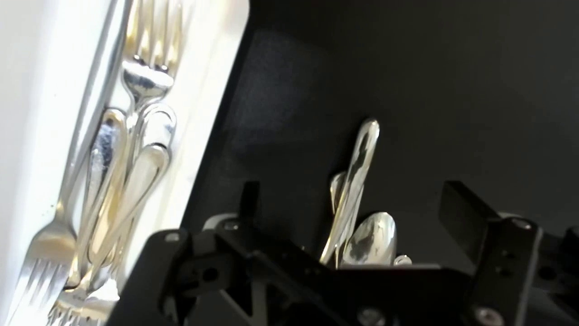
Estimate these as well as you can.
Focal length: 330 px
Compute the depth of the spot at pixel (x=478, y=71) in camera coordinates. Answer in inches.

8.2 inches

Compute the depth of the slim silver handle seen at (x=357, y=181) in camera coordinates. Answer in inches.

8.8 inches

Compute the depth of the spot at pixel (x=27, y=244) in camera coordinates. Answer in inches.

7.8 inches

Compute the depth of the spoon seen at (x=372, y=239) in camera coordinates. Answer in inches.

9.2 inches

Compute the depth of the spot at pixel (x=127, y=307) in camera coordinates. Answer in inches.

3.2 inches

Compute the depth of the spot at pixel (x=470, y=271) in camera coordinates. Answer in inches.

10.4 inches

